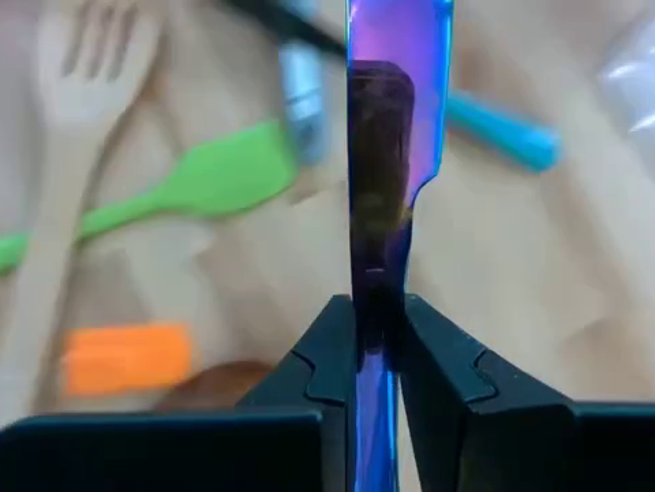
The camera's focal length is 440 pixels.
Q1. From the camera's viewpoint, is the thin iridescent purple-blue knife seen at (385,152) closer in than the spot at (134,63)? Answer yes or no.
A1. Yes.

Q2. For this image, determine the depth of the spot at (543,193). Give it in inches. No need to be exact. Just the number.
A2. 9

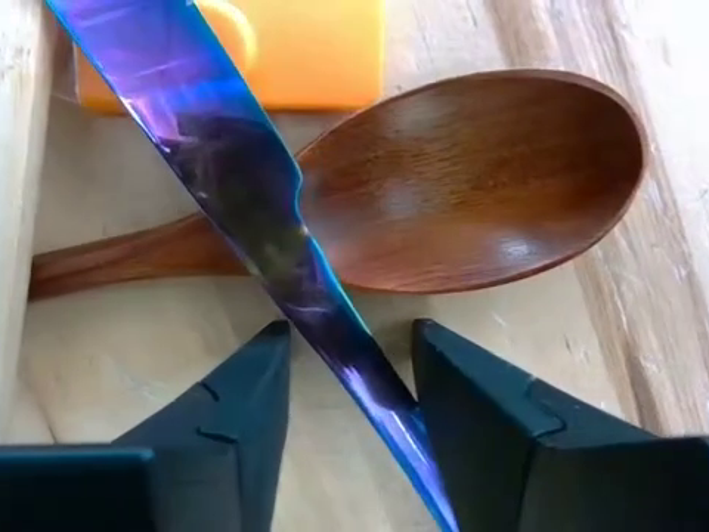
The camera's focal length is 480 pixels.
Q3. From the camera's viewpoint, is the iridescent blade seen at (231,191) closer in than the spot at (606,238)? Answer yes or no.
A3. Yes.

Q4. For this image, determine the depth of the spot at (299,173). Give it in inches. No need to be exact. Just the number.
A4. 3

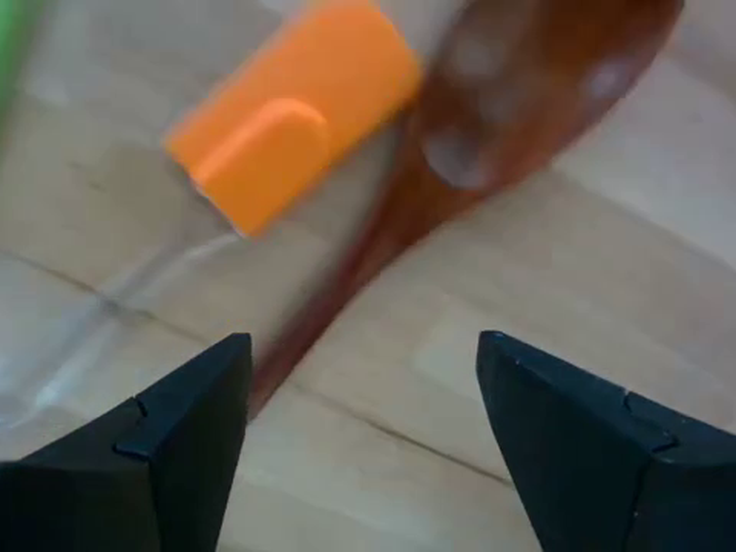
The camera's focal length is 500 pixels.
Q5. From the camera's viewpoint, is the spot at (266,413) closer in than the orange spatula seen at (293,115)? Answer yes or no.
A5. No.

Q6. For this image, determine the depth of the brown wooden spoon seen at (515,92). Give it in inches. No need to be exact. Just the number.
A6. 5

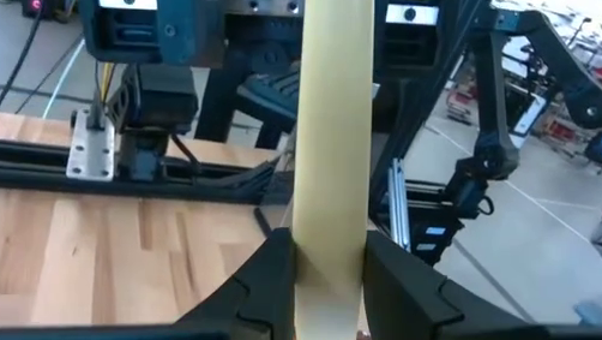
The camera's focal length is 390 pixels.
Q7. From the camera's viewpoint, is the spot at (311,194) closer in than the spot at (8,282)? Answer yes or no.
A7. Yes.

Q8. For this image, determine the depth of the pale cream handle seen at (335,102). Give it in inches. No need to be exact. Just the number.
A8. 4

